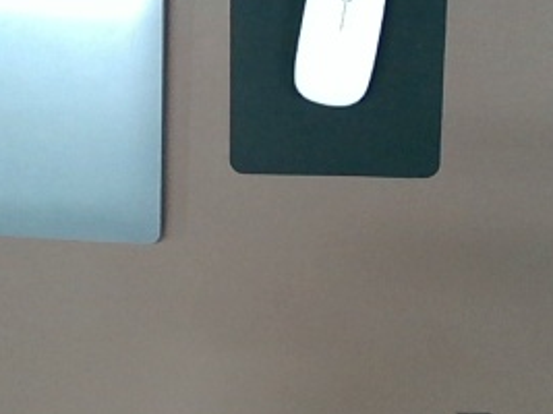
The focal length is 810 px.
From the camera, how far is the surface at (508, 164)?
24.7 inches

please estimate depth for the surface at (382, 114)
24.5 inches

How much distance separates the camera from the surface at (191, 23)?
24.1 inches

What distance is the surface at (313, 108) from the camera at?
24.5 inches

how far away is the surface at (508, 164) from the surface at (191, 23)
10.6 inches

What's the depth to the surface at (340, 94)?
23.7 inches

